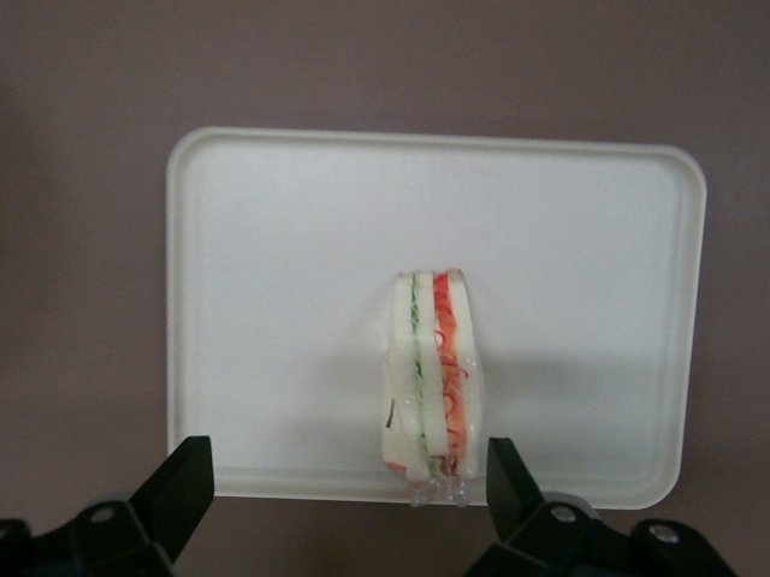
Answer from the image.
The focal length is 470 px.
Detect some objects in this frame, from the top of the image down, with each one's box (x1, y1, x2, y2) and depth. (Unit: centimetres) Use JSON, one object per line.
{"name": "white plastic tray", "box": [167, 129, 705, 508], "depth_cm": 33.7}
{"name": "wrapped sandwich", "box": [383, 269, 482, 506], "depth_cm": 27.9}

